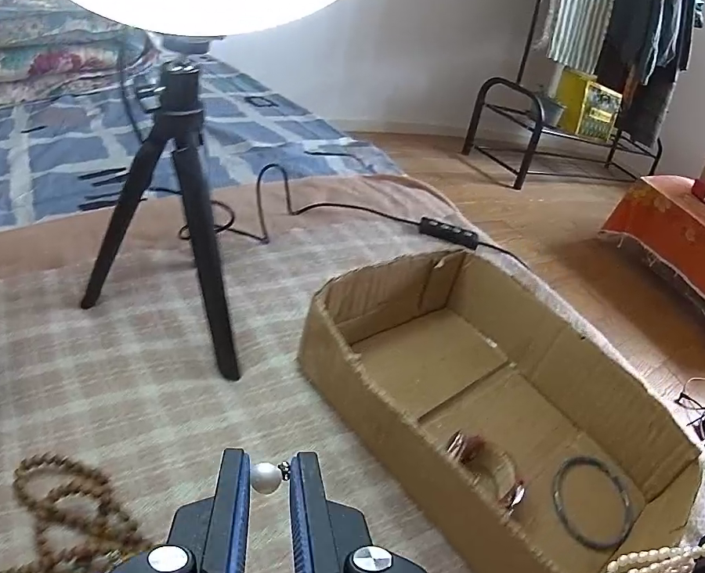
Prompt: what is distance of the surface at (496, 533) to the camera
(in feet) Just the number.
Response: 0.7

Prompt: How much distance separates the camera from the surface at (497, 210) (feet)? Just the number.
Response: 5.1

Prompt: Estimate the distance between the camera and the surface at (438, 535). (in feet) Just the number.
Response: 0.8

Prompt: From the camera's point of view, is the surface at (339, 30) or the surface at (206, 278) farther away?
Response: surface at (339, 30)

